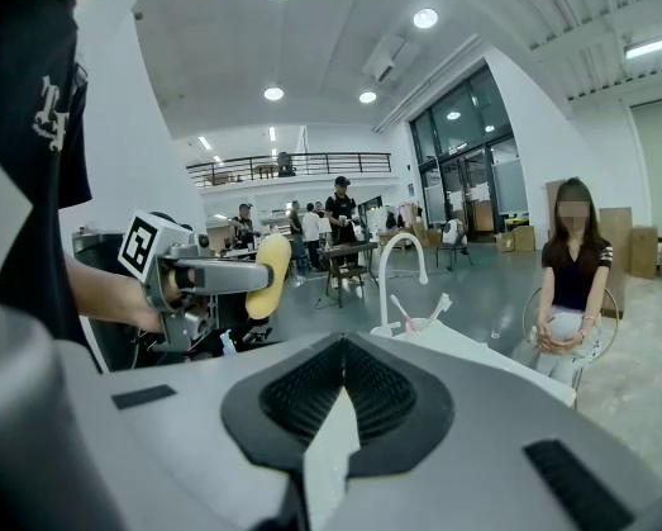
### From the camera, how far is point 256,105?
Roughly 444.2 cm.

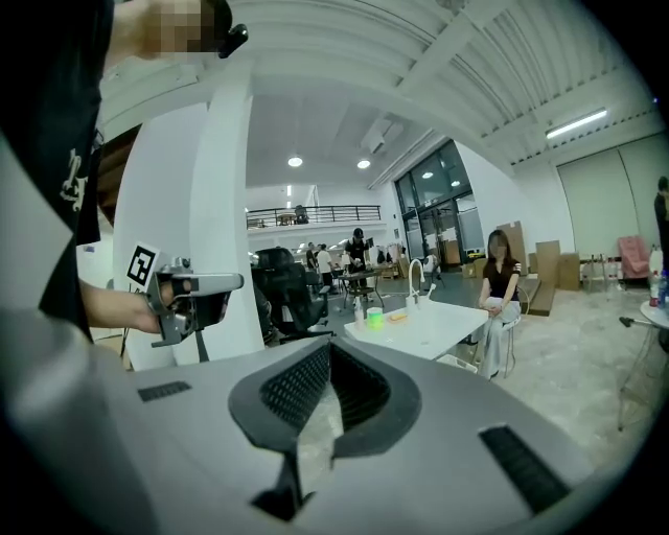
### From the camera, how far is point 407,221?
Roughly 652.4 cm.

